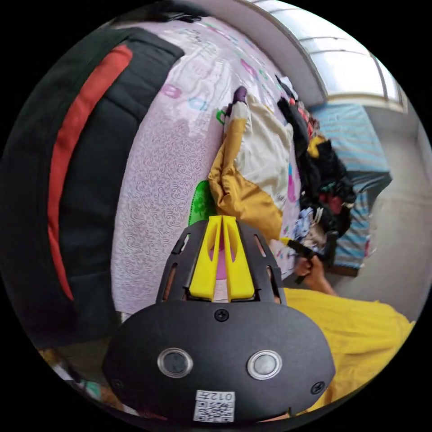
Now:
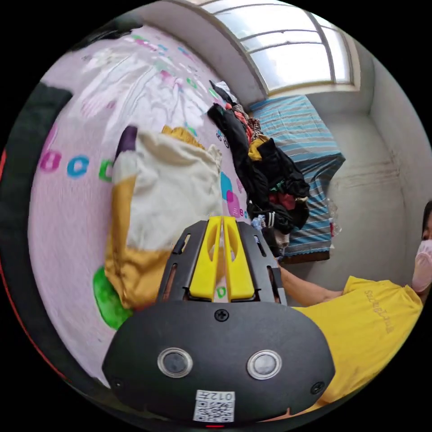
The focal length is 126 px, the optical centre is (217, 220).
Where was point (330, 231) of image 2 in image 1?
[364, 249]
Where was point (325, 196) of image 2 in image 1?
[368, 211]
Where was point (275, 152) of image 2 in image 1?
[331, 154]
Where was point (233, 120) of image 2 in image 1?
[297, 114]
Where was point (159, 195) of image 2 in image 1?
[257, 148]
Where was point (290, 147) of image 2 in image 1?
[344, 154]
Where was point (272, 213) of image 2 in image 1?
[321, 208]
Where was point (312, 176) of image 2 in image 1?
[360, 188]
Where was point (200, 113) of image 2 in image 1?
[272, 102]
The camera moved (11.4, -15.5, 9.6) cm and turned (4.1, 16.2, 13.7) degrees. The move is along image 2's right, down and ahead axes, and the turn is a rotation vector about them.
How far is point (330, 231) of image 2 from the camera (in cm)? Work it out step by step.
In image 1: (364, 249)
Lens distortion: too large to triangulate
Estimated depth ≈ 153.4 cm
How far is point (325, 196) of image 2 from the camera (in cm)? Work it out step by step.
In image 1: (368, 211)
Lens distortion: too large to triangulate
Estimated depth ≈ 162.8 cm
